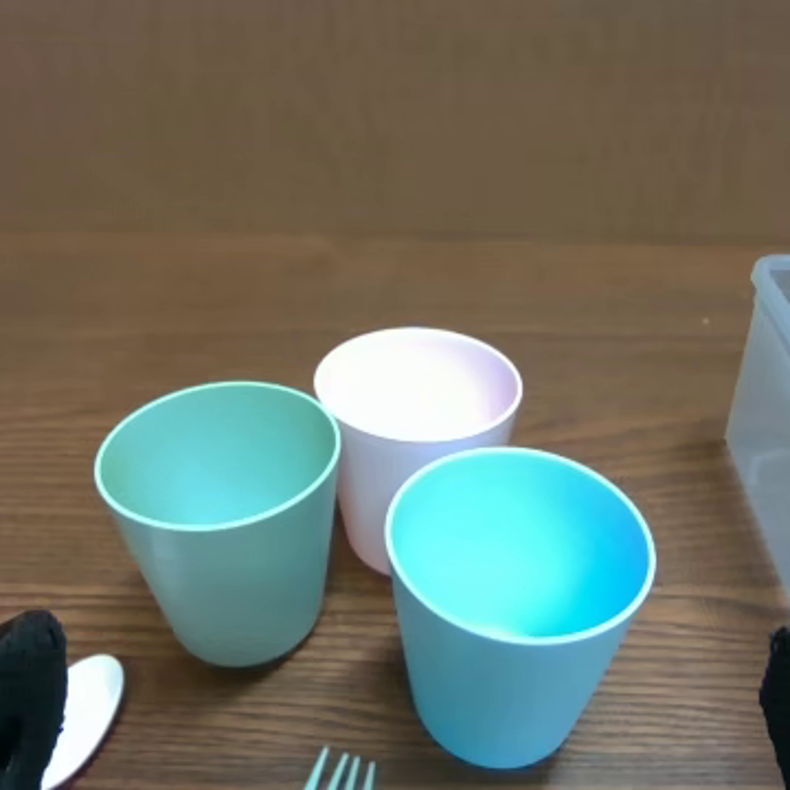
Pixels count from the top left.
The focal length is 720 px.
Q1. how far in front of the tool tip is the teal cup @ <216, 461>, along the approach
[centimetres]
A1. Something like 16.5 cm.

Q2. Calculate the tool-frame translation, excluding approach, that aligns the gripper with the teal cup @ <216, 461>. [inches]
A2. The alignment correction needed for the teal cup @ <216, 461> in the tool frame is 3.1 in to the left and 2.8 in down.

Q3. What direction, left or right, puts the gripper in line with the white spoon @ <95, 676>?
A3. Left!

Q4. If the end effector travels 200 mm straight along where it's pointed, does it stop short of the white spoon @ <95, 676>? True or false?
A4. false

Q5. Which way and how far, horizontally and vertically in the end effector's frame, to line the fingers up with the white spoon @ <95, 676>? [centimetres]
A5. In the end effector's frame, pointing the fingers straight at the white spoon @ <95, 676> calls for a shift of 11.4 cm to the left and 12.6 cm down.

